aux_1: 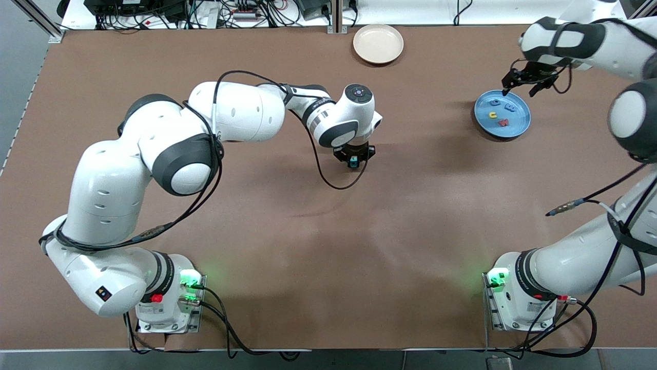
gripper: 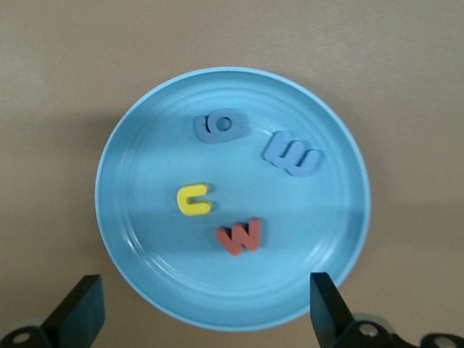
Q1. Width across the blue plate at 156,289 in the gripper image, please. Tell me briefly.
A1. For the blue plate at 156,289 in the gripper image, the width is 0.194 m.

